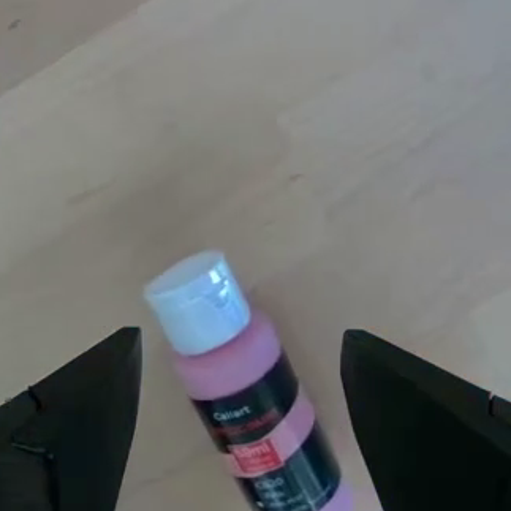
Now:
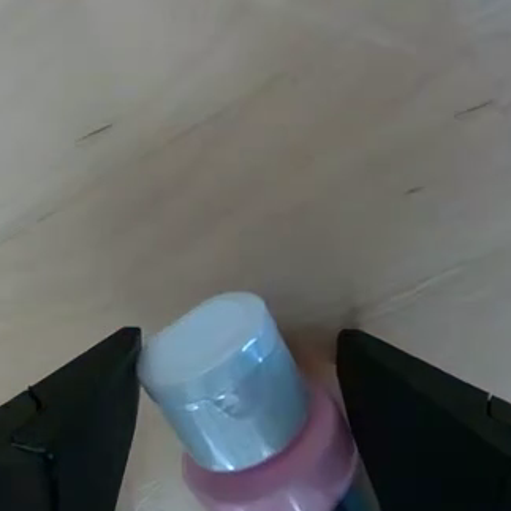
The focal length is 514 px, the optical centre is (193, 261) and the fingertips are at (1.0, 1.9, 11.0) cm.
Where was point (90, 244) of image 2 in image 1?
[77, 271]
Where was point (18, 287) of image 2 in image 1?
[19, 306]
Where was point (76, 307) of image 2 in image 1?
[68, 319]
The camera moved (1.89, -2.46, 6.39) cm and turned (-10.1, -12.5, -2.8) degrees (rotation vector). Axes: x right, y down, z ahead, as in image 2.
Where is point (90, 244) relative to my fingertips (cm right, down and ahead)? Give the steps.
Same point in image 1: (77, 271)
Lens distortion: small
Without the rotation = (77, 271) rotated by (10.1, 12.5, 2.8) degrees = (192, 177)
Shift in x = 192 - 90 = 102 px
Pixels from centre = 192 - 193 = -1 px
Depth = (focal length * move right - pixels from centre * move ahead) / shift = (514 * 1.89 - (-1) * 6.39) / 102 = (971.46 - (-6.39)) / 102 = 977.85 / 102 = 9.6 cm
Right of the camera = (x - centre x) * depth / focal length = (90 - 193) * 9.6 / 514 = -1.9 cm
Down from the camera = (y - centre y) * depth / focal length = (244 - 261) * 9.6 / 514 = -0.3 cm
From the fingertips = (right, down, depth) - fingertips = (-1.9, -0.3, 9.6) - (1.0, 1.9, 11.0) = (-2.9, -2.2, -1.4) cm
Is that point where the fingertips would close? no
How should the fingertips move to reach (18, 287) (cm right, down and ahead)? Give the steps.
Same point in image 1: (19, 306)
Lens distortion: small
Without the rotation = (19, 306) rotated by (10.1, 12.5, 2.8) degrees = (138, 209)
Shift in x = 138 - 18 = 120 px
Pixels from centre = 138 - 193 = -55 px
Depth = (focal length * move right - pixels from centre * move ahead) / shift = (514 * 1.89 - (-55) * 6.39) / 120 = (971.46 - (-351.45)) / 120 = 1322.91 / 120 = 11.0 cm
Right of the camera = (x - centre x) * depth / focal length = (18 - 193) * 11.0 / 514 = -3.7 cm
Down from the camera = (y - centre y) * depth / focal length = (287 - 261) * 11.0 / 514 = 0.6 cm
From the fingertips = (right, down, depth) - fingertips = (-3.7, 0.6, 11.0) - (1.0, 1.9, 11.0) = (-4.7, -1.3, 0.0) cm
Is that point where the fingertips would close? maybe
